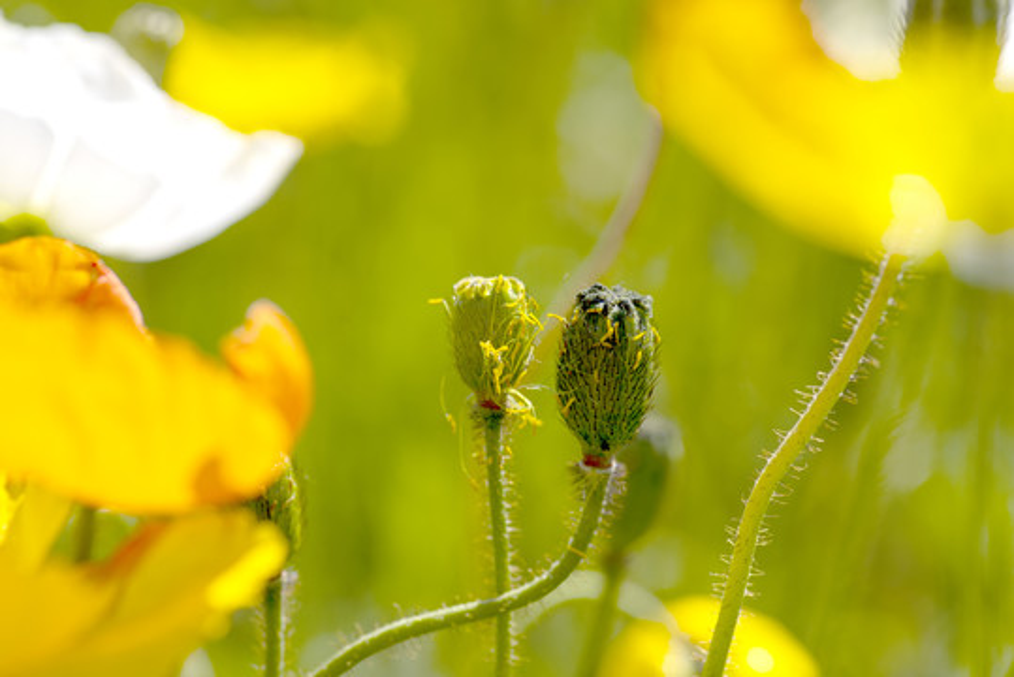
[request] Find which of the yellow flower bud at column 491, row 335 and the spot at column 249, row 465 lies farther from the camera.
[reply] the yellow flower bud at column 491, row 335
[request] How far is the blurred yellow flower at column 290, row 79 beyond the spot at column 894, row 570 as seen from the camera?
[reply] 3.4 inches
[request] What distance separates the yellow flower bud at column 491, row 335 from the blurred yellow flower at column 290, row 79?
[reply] 11.2 inches
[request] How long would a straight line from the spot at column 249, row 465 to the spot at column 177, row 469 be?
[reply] 0.2 inches
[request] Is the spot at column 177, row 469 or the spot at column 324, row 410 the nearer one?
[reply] the spot at column 177, row 469
